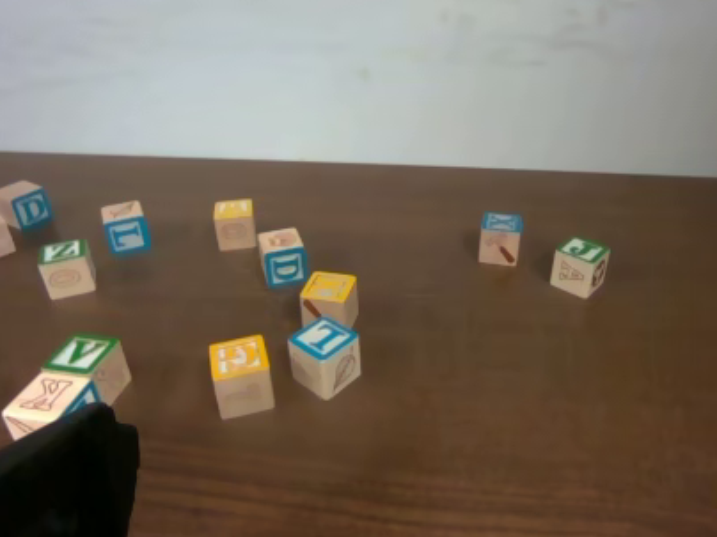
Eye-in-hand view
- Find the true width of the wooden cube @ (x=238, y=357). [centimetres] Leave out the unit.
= 3.0
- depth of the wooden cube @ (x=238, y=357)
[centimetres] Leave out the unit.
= 32.4
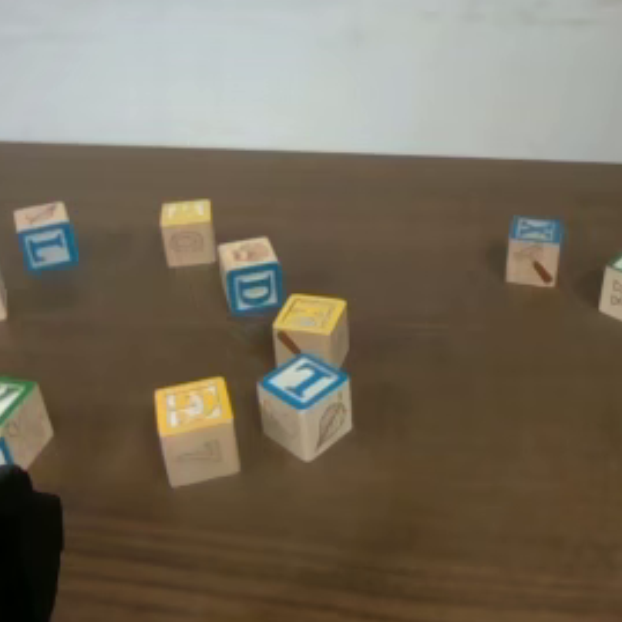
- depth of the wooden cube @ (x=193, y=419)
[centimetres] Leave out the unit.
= 31.8
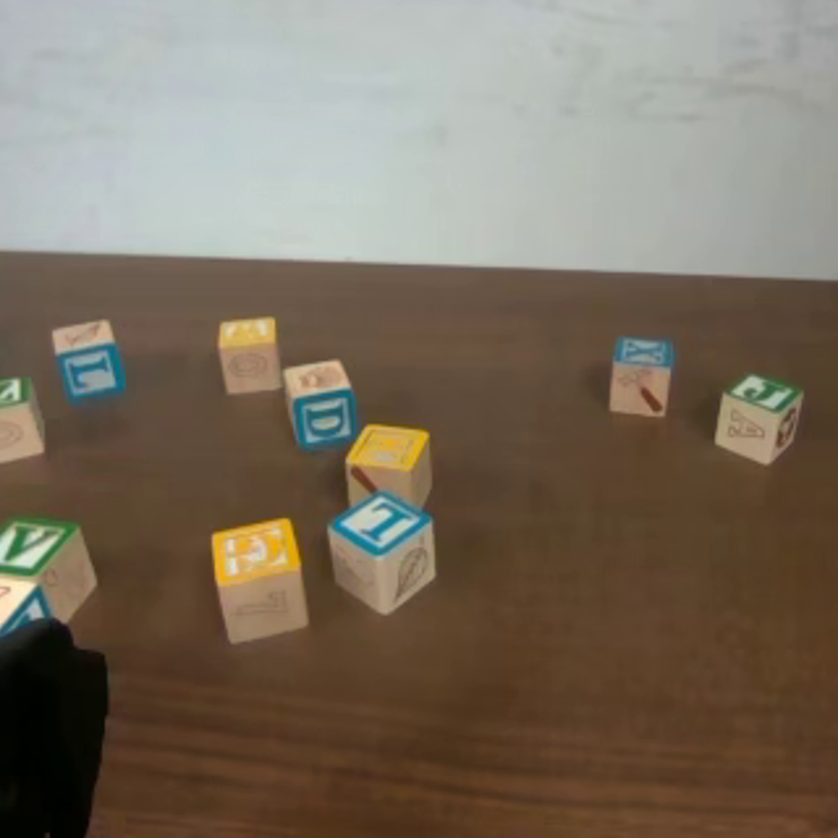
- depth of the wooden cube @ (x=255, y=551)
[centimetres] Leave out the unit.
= 32.4
